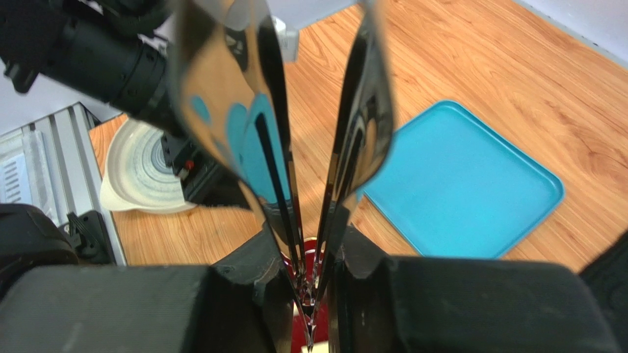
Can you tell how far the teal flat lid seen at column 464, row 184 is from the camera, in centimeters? 37.8 centimeters.
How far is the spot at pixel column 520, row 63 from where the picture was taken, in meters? 0.464 meters.
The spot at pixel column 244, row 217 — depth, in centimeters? 38.8 centimeters.
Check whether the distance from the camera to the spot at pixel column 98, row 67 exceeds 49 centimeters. Nope.
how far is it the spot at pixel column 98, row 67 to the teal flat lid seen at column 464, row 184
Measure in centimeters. 37.6 centimeters.
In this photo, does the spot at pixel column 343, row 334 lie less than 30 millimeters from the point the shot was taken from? Nope.
